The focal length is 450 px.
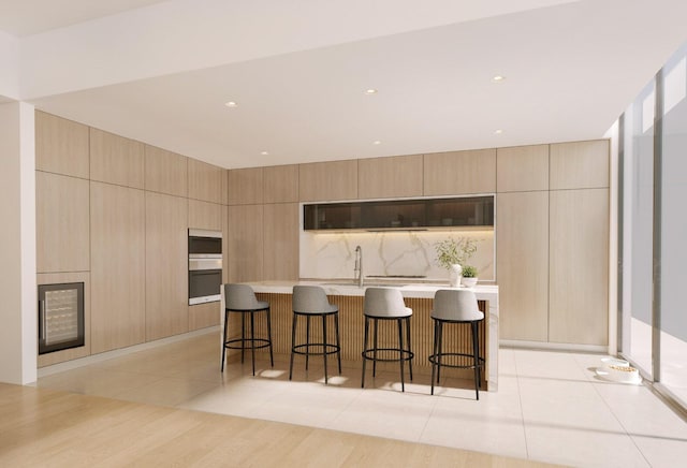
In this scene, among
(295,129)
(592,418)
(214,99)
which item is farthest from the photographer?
(295,129)

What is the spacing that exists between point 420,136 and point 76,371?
4585 millimetres

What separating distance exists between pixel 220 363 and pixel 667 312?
4.33m

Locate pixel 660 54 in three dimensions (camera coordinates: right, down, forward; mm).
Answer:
(2234, -1266, 3145)

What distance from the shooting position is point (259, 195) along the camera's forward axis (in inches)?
285

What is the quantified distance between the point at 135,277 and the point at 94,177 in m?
1.30

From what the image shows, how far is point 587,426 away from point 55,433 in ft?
12.1

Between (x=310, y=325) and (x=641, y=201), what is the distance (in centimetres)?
367

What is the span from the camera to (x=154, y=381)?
13.9ft

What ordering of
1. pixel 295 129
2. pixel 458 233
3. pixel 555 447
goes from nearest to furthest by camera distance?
pixel 555 447
pixel 295 129
pixel 458 233

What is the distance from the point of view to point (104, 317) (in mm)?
5094

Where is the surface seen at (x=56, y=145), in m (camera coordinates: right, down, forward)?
(-2.97, -0.92, 4.62)

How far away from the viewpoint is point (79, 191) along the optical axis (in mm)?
4867

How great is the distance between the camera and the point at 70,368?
4723mm

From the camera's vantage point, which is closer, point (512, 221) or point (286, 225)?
point (512, 221)

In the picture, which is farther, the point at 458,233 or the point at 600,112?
the point at 458,233

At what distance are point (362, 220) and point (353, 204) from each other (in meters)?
0.29

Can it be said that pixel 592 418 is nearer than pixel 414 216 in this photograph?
Yes

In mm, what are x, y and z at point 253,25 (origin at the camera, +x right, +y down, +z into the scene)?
(-658, -1533, 3277)

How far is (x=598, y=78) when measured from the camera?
361cm

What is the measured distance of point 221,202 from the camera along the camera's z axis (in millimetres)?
7285

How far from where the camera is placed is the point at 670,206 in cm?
372

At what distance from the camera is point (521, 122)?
4.82 meters
